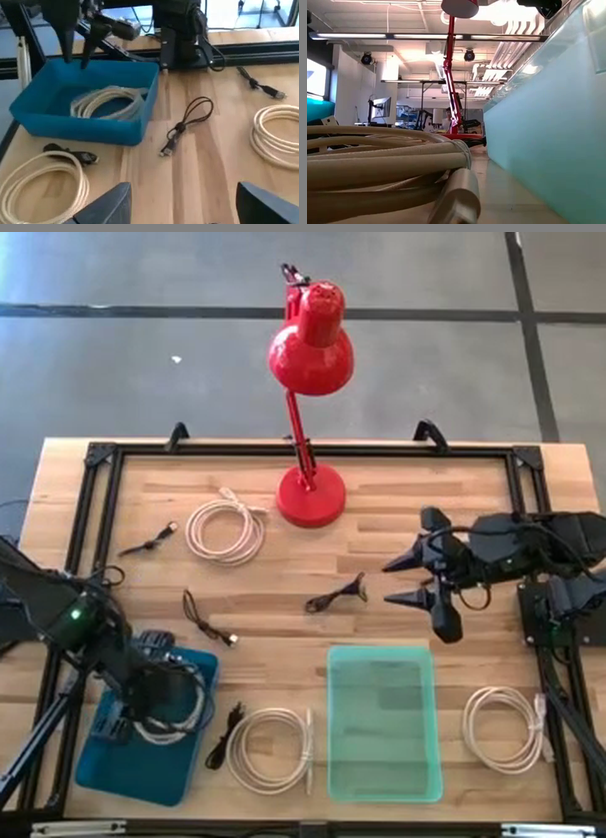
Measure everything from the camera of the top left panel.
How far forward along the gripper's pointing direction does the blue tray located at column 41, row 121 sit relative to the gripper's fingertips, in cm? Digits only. 36.7
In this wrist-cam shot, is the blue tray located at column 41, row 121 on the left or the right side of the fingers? left
